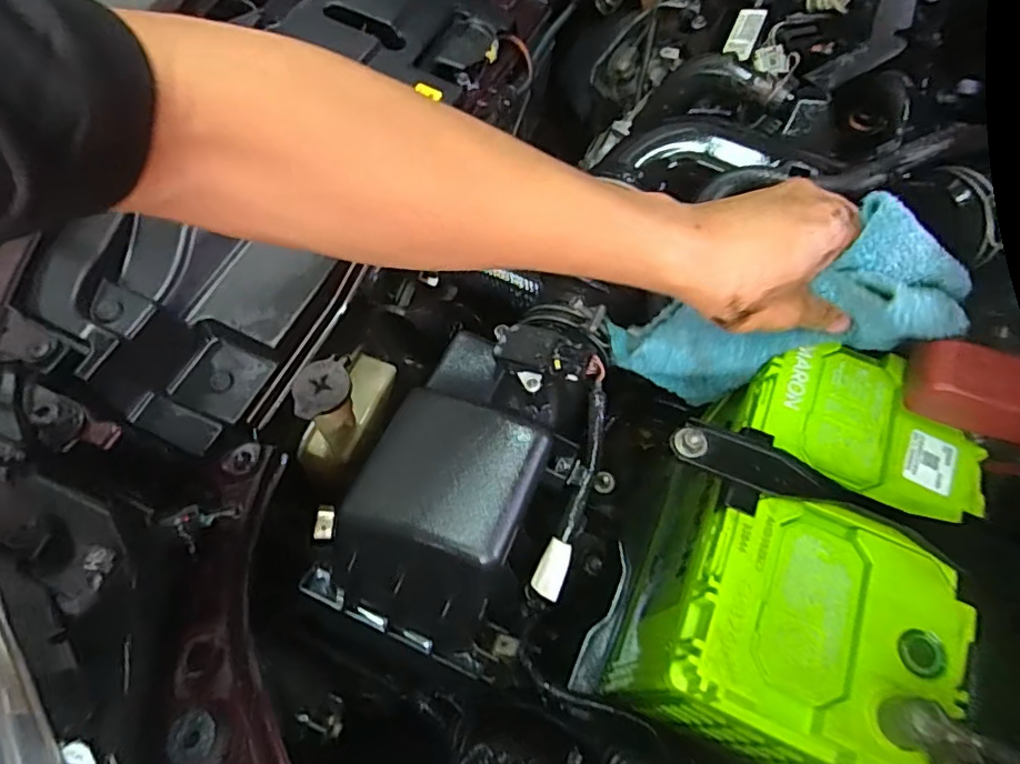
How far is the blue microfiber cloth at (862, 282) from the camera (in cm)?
36.6
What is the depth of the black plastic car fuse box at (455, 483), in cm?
37.8
